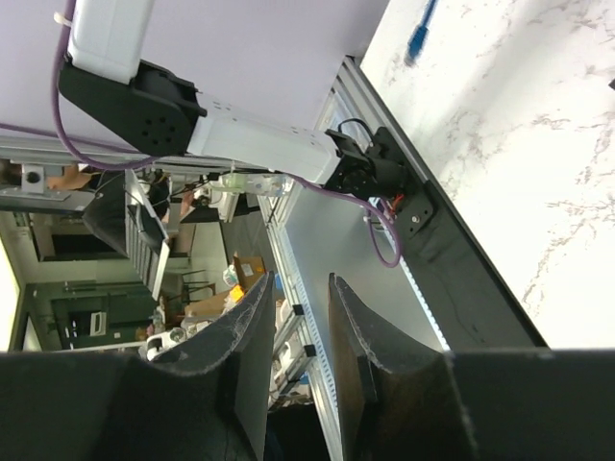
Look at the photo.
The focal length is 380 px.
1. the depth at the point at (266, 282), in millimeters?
Around 133 millimeters.
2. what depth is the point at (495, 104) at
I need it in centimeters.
That's 45.3 centimeters.
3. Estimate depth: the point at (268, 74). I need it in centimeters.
I'd say 74.8 centimeters.
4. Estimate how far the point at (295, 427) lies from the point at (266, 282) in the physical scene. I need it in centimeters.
Around 107.3 centimeters, point to point.
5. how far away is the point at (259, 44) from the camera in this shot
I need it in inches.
It's about 27.4 inches away.
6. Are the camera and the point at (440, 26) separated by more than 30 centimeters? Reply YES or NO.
YES
